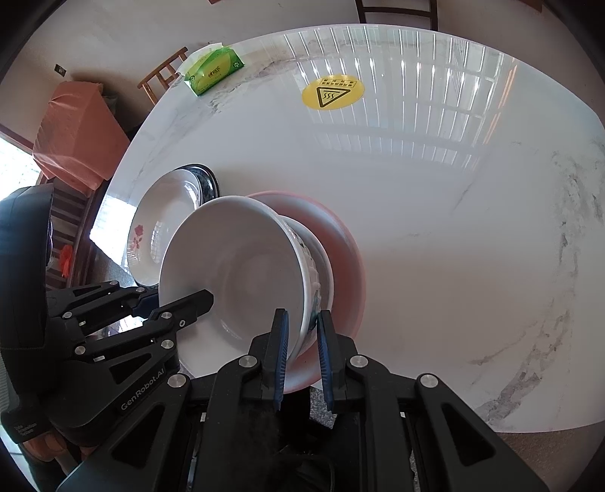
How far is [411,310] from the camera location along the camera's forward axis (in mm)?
195

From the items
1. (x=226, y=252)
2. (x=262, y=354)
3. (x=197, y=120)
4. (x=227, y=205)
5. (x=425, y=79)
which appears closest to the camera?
(x=262, y=354)

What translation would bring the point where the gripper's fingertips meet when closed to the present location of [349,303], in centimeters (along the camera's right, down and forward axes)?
(3.2, -0.5, 2.6)

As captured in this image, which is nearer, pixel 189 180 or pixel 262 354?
pixel 262 354

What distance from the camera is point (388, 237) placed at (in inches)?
8.55

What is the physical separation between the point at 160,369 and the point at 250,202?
101 millimetres

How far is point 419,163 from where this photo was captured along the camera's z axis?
222 mm

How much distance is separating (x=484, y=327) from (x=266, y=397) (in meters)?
0.214

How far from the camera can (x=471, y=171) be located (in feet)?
0.655

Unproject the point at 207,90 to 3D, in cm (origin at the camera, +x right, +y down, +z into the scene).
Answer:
(-22.1, -39.0, 41.0)

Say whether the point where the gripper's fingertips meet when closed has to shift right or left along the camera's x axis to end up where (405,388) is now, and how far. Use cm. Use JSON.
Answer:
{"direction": "right", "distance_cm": 3.6}

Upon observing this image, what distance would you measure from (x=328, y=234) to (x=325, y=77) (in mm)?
313

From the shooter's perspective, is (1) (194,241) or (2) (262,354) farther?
(1) (194,241)

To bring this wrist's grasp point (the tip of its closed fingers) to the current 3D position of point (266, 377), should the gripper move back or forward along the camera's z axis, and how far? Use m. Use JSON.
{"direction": "back", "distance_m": 0.056}

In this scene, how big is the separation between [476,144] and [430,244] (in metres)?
0.157

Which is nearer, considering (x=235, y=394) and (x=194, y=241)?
(x=235, y=394)

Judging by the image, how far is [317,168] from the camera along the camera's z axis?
261 millimetres

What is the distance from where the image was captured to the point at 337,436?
1.027 feet

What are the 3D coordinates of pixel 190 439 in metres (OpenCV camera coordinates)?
(-0.036, 0.060, 0.052)

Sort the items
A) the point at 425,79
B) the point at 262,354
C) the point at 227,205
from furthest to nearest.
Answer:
the point at 425,79 > the point at 227,205 > the point at 262,354

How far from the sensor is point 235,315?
0.180 m

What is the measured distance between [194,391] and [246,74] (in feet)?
1.780

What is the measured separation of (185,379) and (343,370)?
0.057 metres

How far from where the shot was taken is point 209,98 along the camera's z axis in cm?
39.3

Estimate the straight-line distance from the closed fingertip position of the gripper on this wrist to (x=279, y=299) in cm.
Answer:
4.4

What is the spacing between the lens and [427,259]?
0.200 m

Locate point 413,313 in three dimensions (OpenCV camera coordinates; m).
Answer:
(0.104, 0.052, 0.194)
